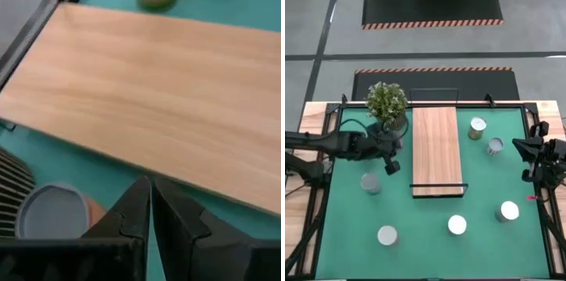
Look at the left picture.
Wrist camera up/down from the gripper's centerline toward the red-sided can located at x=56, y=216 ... down
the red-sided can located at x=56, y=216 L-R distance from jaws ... left 7.2 centimetres
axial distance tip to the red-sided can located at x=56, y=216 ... 8.7 centimetres
